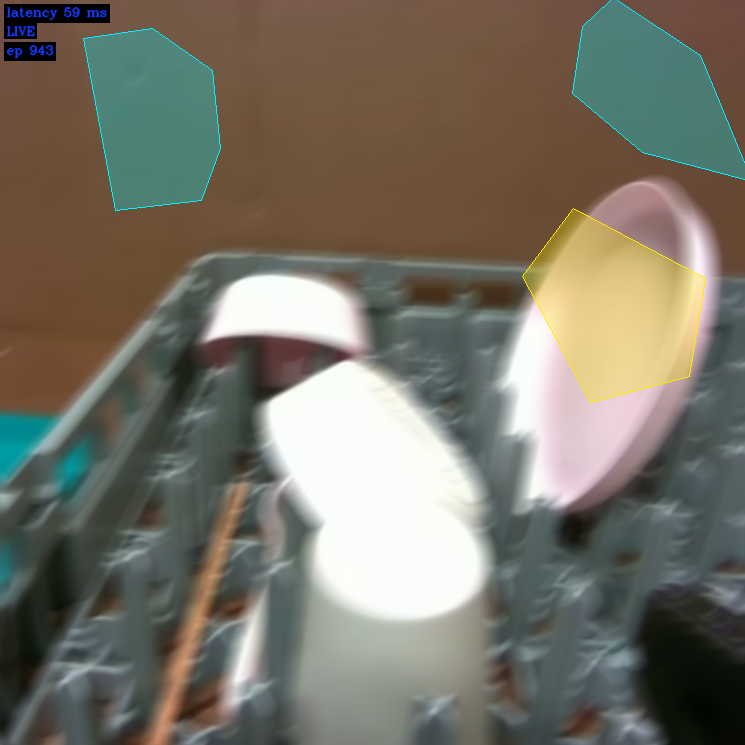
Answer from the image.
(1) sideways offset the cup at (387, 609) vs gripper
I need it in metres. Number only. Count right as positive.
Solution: 0.019
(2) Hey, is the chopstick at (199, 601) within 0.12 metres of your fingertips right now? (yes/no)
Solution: No.
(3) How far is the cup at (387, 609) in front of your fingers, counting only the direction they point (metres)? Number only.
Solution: 0.076
